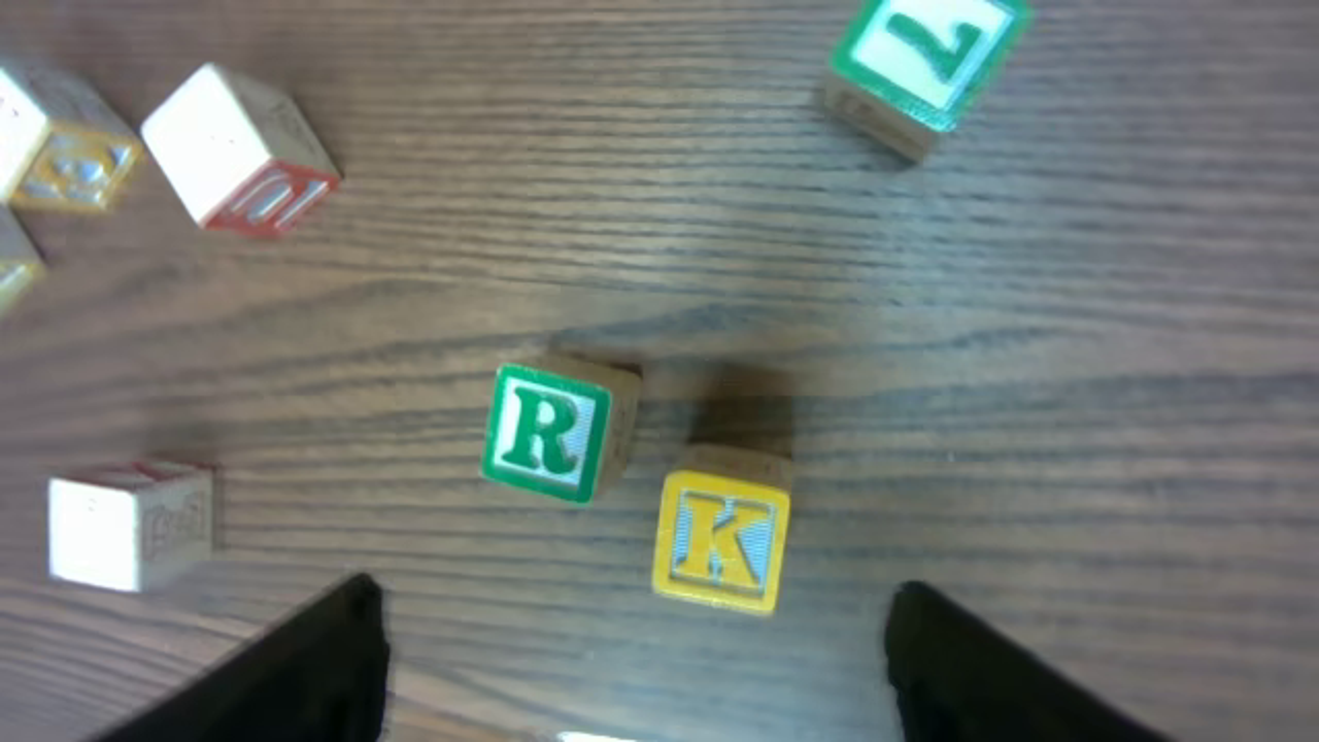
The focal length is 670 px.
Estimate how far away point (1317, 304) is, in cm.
15.1
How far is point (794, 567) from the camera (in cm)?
18.2
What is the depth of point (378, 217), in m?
0.198
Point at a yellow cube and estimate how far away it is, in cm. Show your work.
Position in the image: (71, 153)
Opposite edges: (71, 75), (71, 209)
Size in the image = 209 - 75 = 134 px
Actual size ~ 4.1 cm
Depth = focal length * actual size / size in the image = 670 * 4.1 / 134 = 20.5 cm
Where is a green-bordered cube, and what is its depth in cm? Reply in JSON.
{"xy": [922, 50], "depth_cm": 13.4}
